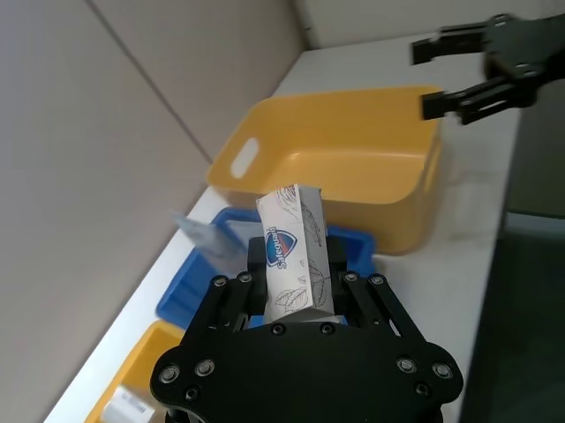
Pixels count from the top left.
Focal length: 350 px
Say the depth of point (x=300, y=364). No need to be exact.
10 cm
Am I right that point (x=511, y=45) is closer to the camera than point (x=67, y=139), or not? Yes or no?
yes
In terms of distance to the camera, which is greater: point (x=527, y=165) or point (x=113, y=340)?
point (x=527, y=165)
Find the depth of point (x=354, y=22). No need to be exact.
78 cm
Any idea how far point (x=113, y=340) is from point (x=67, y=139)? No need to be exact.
29 cm
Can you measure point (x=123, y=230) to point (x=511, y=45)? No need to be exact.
52 cm
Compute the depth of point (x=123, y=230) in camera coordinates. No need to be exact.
53 cm
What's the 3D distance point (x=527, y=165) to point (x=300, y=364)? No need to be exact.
108 cm
